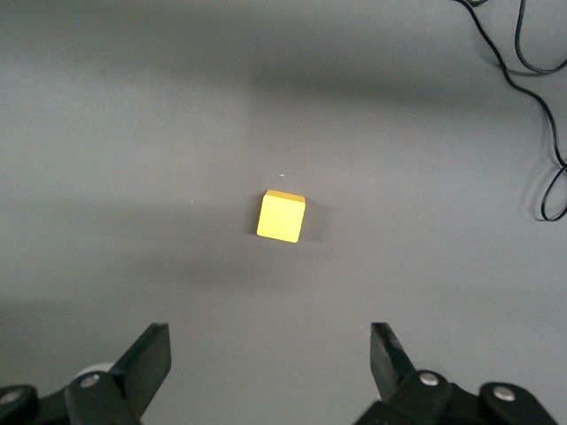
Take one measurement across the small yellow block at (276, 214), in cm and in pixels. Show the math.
Actual size ≈ 5.0 cm
Opposite edges: (260, 211), (302, 220)
Apparent size = sqrt((302 - 260)^2 + (220 - 211)^2) = 43 px
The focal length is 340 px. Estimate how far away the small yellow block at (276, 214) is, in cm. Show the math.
Distance from the camera = focal length * actual size / apparent size = 340 * 5.0 / 43 = 39.5 cm
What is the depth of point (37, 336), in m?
0.500
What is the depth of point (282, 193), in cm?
43.6
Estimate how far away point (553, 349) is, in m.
0.485
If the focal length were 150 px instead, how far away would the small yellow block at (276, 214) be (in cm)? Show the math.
Distance from the camera = focal length * actual size / apparent size = 150 * 5.0 / 43 = 17.4 cm
